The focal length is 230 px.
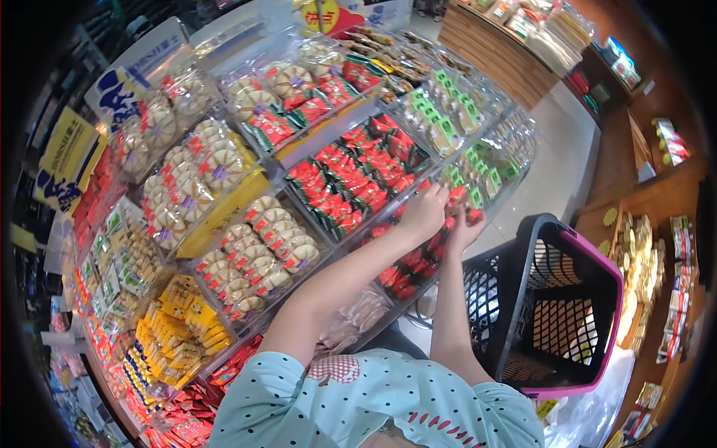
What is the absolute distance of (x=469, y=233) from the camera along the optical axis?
1.487 ft

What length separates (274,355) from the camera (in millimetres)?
231

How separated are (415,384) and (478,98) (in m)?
0.686

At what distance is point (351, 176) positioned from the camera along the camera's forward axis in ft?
1.562

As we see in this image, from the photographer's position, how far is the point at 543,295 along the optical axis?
28.44 inches

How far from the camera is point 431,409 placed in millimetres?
187

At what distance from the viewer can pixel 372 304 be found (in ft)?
1.745

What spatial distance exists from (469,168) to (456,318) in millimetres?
478

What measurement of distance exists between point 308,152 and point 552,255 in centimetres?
66.5

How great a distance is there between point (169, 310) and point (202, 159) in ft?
1.117

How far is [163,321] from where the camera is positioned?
333mm

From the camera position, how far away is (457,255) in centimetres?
44.3

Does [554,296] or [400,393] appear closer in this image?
[400,393]

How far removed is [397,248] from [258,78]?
45.5cm

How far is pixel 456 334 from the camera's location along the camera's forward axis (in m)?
0.359

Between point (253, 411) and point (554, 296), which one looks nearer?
point (253, 411)

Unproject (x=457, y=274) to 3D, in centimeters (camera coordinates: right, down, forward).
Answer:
(18.7, 8.3, 43.0)

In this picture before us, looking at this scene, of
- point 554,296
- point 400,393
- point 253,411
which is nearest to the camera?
point 253,411

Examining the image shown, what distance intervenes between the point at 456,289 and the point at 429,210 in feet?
0.565

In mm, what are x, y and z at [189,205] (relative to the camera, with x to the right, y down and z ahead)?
(-336, -54, 350)

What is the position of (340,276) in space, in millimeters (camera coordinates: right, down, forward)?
(-37, 68, 354)

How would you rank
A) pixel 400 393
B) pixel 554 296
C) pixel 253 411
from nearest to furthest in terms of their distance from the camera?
pixel 253 411, pixel 400 393, pixel 554 296

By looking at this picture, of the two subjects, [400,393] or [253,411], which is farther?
[400,393]
